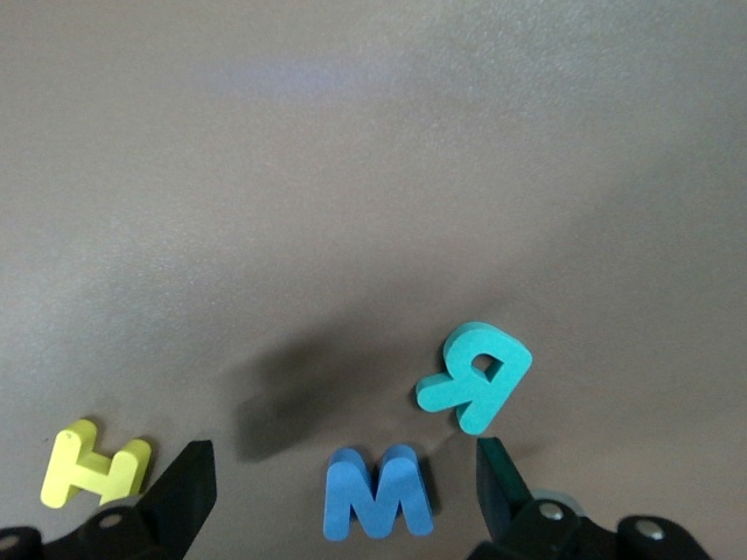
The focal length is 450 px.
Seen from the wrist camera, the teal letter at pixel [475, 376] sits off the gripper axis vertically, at 0.032 meters up.
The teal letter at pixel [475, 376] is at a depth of 0.144 meters.
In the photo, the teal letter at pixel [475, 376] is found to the right of the gripper.
